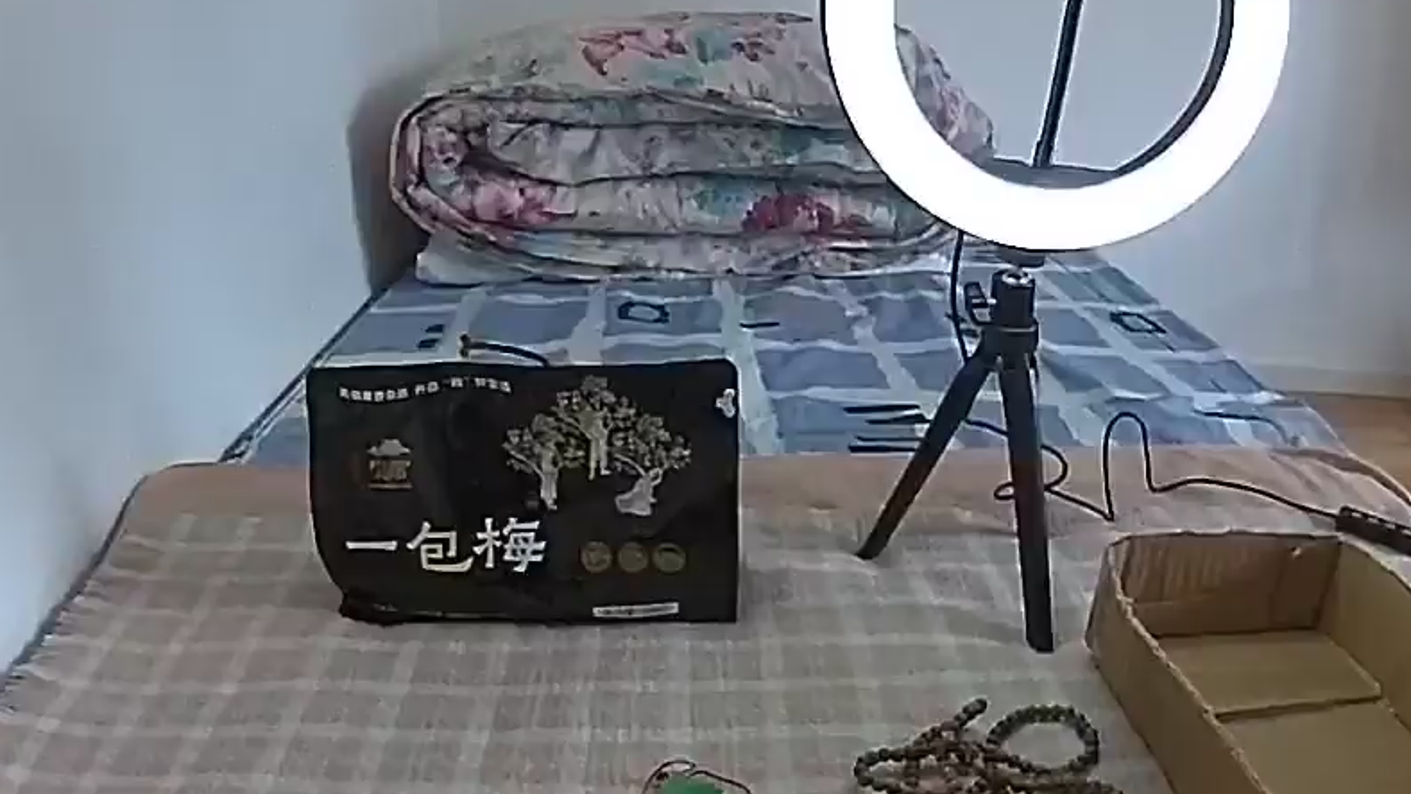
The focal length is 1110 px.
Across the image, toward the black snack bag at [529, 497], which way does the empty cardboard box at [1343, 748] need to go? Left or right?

Left.

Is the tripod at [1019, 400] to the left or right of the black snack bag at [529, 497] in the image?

Right.

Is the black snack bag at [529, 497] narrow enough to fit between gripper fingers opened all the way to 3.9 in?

No.

